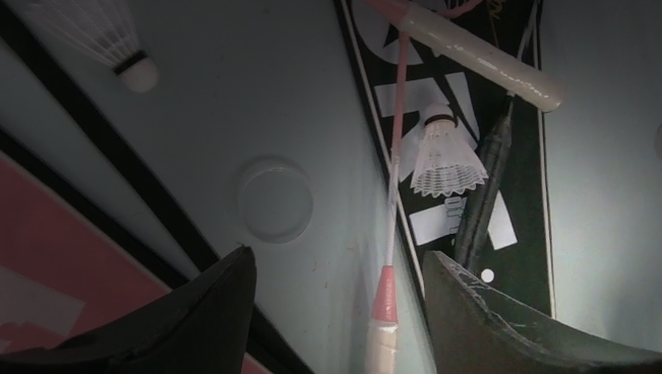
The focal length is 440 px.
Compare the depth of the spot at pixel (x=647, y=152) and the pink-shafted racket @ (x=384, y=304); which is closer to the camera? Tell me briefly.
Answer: The pink-shafted racket @ (x=384, y=304), I think.
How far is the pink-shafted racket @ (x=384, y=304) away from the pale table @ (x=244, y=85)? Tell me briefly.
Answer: About 21.0 centimeters apart.
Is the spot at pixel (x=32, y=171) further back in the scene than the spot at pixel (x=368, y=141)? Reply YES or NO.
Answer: NO
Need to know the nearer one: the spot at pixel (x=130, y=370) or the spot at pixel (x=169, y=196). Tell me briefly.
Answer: The spot at pixel (x=130, y=370), by the look of it.
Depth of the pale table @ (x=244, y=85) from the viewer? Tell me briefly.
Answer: I'd estimate 35.8 centimeters.
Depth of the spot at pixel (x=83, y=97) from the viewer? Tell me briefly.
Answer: The camera is 31.5 centimeters from the spot at pixel (x=83, y=97).
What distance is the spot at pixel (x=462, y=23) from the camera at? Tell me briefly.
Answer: The camera is 43.1 centimeters from the spot at pixel (x=462, y=23).
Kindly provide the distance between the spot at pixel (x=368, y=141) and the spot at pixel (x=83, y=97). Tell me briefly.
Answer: It comes to 22.3 centimeters.
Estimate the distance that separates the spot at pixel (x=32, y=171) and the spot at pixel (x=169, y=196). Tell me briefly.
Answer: 8.6 centimeters or so.
